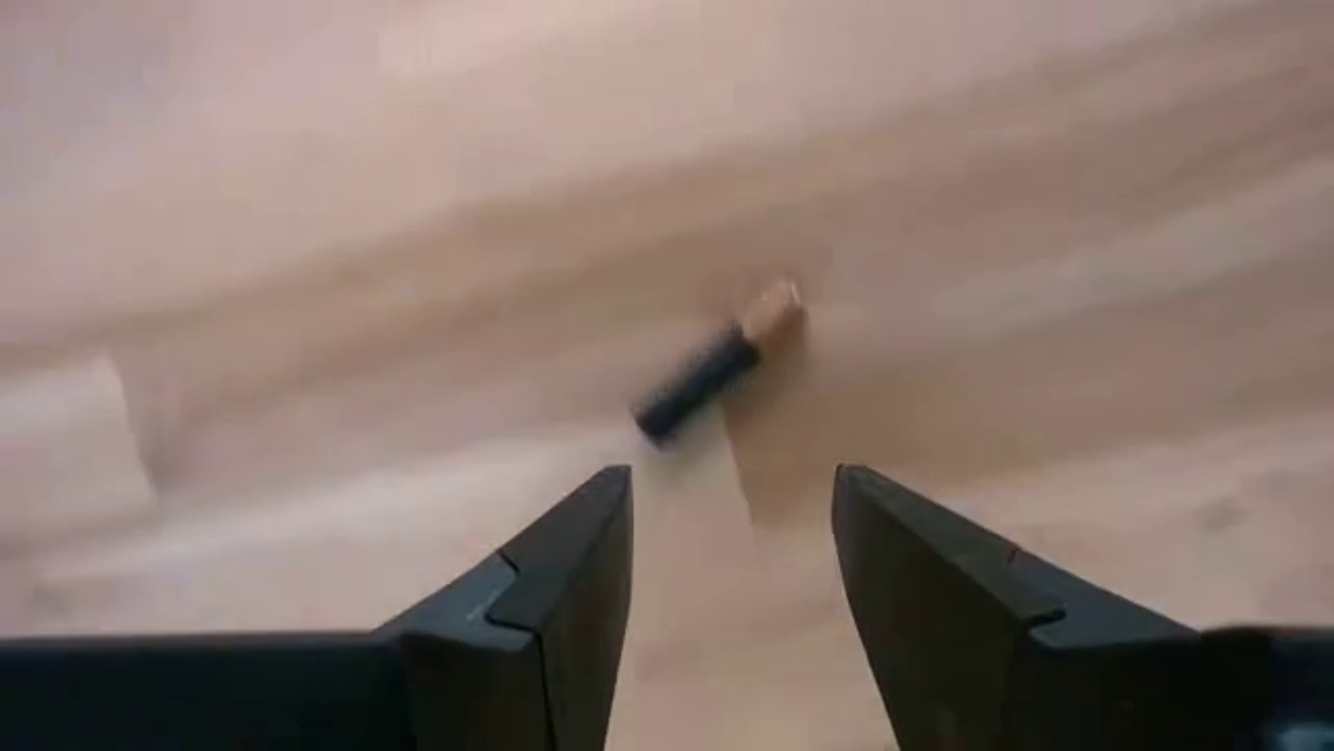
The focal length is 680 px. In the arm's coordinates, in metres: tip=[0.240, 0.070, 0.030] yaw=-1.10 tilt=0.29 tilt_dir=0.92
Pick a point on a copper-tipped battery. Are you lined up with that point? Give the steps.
Copper-tipped battery: pixel (757, 332)
Going straight down, the gripper lands at: (753, 437)
Offset right in the image ≈ 0.000 m
Offset up in the image ≈ 0.025 m
Image right, in the arm's axes = (cos(yaw), sin(yaw)) = (cos(-1.10), sin(-1.10)) = (0.454, -0.891)
Image up, in the arm's axes = (-sin(yaw), cos(yaw)) = (0.891, 0.454)
Move = offset right · image right + offset up · image up = 0.000 · (0.454, -0.891) + 0.025 · (0.891, 0.454) = (0.022, 0.011) m
Goal = tip + move = (0.240, 0.070) + (0.022, 0.011) = (0.262, 0.081) m
Distance to move = √(0.022² + 0.011²) = 0.025 m
Lined up (within 0.02 m)? 0.025 ≥ 0.02, so no
